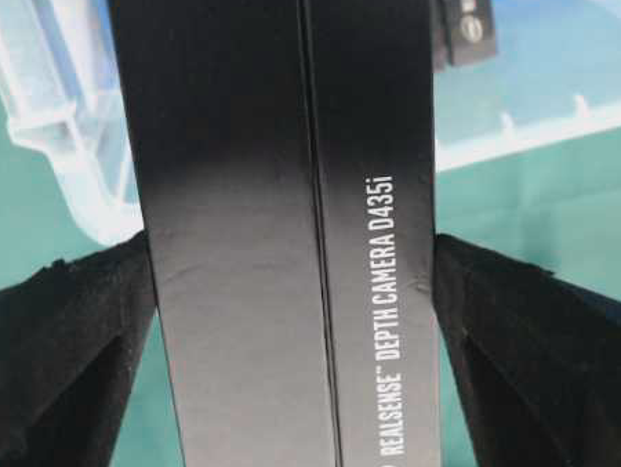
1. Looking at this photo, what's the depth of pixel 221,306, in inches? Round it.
6 inches, roughly.
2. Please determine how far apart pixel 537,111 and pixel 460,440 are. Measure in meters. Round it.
0.34 meters or so.
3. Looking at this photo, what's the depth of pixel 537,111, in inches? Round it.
14 inches from the camera.
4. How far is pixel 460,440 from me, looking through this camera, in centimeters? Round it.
64 centimeters.
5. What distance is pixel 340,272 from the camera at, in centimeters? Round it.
16 centimeters or so.
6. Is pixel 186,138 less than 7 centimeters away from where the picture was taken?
No.
